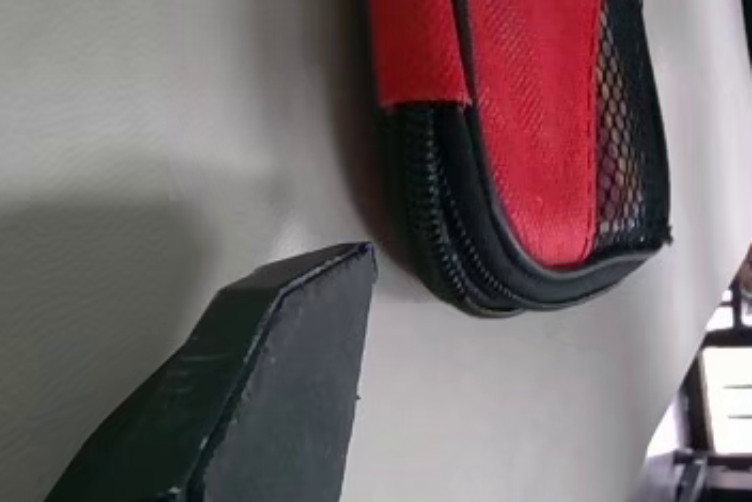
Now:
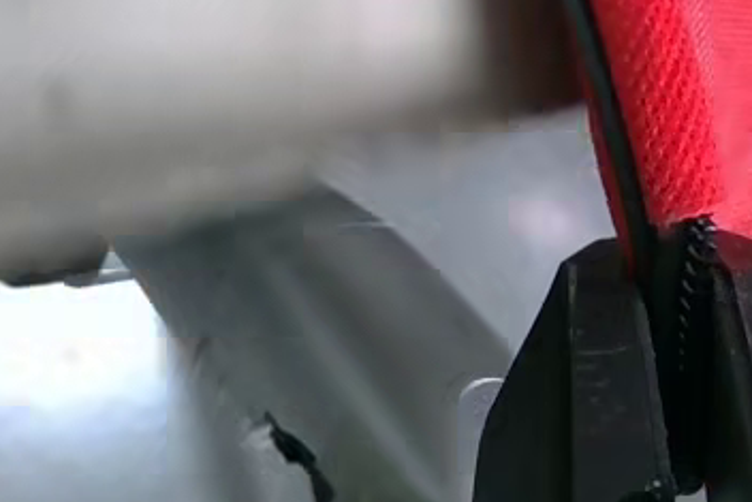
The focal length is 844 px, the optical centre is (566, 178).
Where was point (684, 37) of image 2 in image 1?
moved
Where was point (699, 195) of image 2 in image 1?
moved
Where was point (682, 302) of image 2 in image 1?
moved
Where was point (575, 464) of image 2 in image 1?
on the gripper
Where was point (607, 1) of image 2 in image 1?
moved
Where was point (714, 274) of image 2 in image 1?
on the gripper
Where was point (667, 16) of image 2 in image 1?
moved
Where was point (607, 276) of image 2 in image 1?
on the gripper
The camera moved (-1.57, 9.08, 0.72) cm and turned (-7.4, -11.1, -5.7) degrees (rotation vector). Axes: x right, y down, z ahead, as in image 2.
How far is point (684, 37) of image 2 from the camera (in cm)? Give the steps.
In image 1: it moved, so can't triangulate
Depth ≈ 8.1 cm
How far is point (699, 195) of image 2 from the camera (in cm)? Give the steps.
In image 1: it moved, so can't triangulate
Depth ≈ 8.2 cm
